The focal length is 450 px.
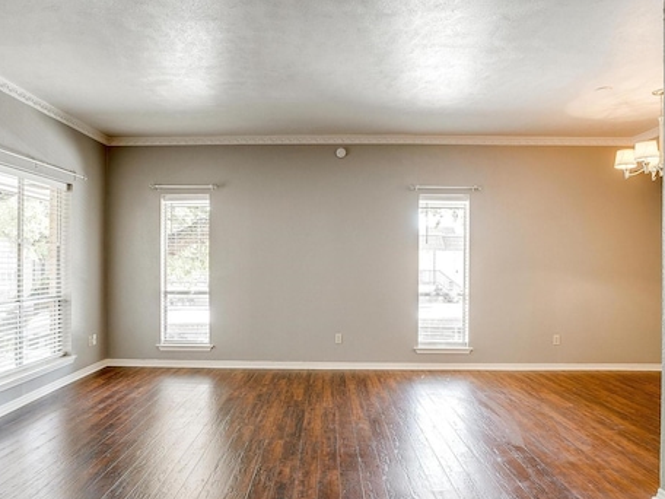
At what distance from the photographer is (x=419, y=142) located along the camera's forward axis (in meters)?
5.55

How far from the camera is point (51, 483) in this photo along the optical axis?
97.8 inches

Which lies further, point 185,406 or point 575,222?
point 575,222

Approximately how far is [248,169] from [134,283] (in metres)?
2.01

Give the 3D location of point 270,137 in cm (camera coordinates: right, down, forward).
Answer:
(-77, -136, 547)

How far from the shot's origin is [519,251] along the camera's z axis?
18.3ft

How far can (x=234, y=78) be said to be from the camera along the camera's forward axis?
3705 mm

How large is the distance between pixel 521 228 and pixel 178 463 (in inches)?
182

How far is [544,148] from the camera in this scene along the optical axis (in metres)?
5.65

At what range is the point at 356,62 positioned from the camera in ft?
11.2

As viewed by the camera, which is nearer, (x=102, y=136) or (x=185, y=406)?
(x=185, y=406)

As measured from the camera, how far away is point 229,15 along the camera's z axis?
276 centimetres

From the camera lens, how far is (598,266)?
5.59 metres

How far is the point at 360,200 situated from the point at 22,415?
4.07m

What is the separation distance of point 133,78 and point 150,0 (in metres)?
1.25

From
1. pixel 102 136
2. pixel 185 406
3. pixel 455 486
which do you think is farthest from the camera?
pixel 102 136

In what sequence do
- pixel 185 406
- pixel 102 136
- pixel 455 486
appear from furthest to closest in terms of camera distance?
pixel 102 136 > pixel 185 406 > pixel 455 486

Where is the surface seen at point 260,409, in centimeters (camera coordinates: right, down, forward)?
(-64, 141, 388)

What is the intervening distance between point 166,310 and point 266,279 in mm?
1310

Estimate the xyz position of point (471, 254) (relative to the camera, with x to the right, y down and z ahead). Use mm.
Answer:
(1688, 67, 5547)

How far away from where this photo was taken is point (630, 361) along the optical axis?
5.59m

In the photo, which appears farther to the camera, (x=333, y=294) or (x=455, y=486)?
(x=333, y=294)

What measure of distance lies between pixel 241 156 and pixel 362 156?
4.92 ft
